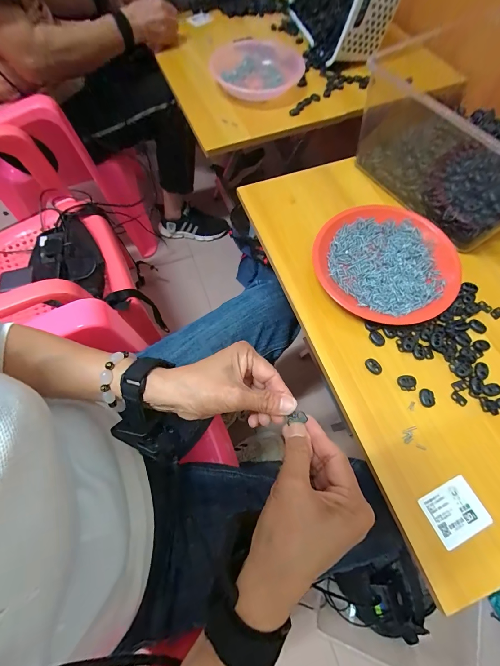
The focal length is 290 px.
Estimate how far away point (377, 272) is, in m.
0.40
